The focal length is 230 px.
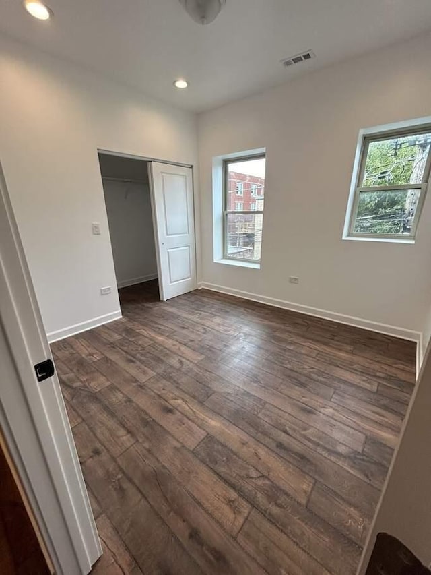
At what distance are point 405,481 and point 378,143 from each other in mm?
3128

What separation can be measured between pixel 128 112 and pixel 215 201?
1600 millimetres

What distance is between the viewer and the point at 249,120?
10.2 feet

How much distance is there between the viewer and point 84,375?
2.09 m

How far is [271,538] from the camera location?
104 cm

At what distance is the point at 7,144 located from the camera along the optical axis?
2.10 metres

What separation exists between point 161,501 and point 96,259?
99.1 inches

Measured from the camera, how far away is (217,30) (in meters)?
1.92

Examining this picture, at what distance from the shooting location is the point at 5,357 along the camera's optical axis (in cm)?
60

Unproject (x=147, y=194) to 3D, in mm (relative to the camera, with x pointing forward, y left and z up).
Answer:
(4773, 1377, 1891)

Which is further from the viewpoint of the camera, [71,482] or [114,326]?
[114,326]

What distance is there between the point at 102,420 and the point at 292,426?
1311 mm

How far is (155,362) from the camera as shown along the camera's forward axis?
225 cm

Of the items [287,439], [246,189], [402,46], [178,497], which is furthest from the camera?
[246,189]

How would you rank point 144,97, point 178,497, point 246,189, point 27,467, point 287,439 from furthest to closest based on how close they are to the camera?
point 246,189, point 144,97, point 287,439, point 178,497, point 27,467

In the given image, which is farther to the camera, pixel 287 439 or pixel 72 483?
pixel 287 439

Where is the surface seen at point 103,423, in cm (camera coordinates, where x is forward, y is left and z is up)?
(161, 77, -93)

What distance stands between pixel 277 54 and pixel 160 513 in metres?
3.60

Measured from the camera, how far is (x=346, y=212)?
8.86 feet

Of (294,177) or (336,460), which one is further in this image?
(294,177)

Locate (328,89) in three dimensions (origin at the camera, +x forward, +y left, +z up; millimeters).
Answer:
(2504, -1211, 2114)

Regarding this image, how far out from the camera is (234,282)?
395 centimetres

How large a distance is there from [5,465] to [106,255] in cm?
239
